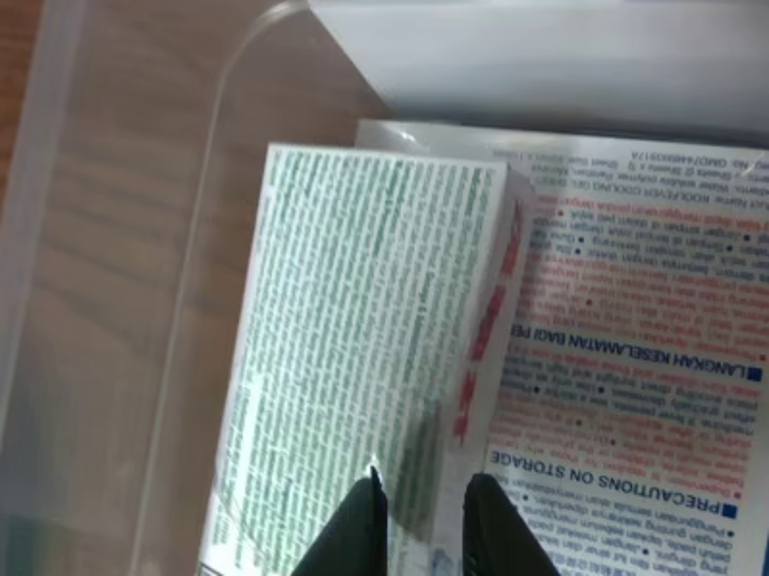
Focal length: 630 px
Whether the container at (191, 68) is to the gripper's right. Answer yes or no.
No.
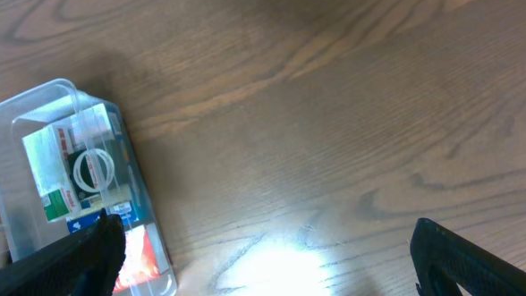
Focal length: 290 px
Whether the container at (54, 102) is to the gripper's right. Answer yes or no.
No.
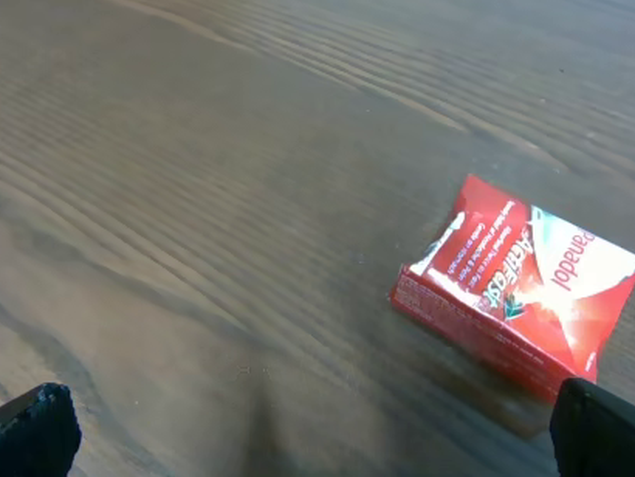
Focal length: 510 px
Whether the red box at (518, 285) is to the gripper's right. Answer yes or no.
Yes.
